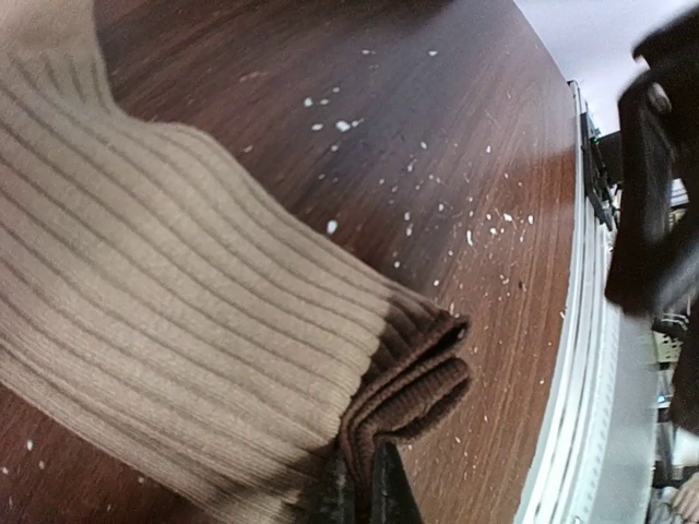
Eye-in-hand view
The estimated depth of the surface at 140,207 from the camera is 7.1 cm.
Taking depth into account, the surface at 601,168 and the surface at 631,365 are 23.7 cm apart.
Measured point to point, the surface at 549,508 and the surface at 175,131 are 26.1 cm apart.
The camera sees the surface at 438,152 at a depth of 16.1 cm.
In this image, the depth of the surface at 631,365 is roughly 34.7 cm.
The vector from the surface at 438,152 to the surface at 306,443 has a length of 13.4 cm.
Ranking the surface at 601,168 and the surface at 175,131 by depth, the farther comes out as the surface at 601,168.
